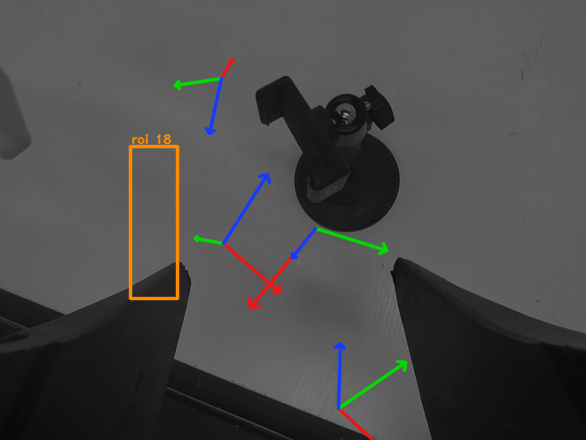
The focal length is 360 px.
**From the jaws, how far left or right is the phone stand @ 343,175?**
right by 30mm

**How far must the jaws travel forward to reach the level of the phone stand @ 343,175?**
70mm

